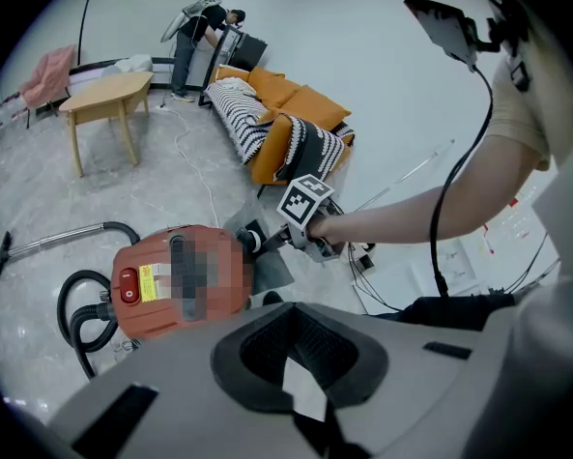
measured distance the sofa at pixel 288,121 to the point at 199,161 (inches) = 28
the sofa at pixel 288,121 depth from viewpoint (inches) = 23
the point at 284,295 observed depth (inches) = 28
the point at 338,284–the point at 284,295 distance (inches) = 17
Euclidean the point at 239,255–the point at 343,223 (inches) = 8
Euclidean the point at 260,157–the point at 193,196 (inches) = 18
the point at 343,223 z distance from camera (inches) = 10
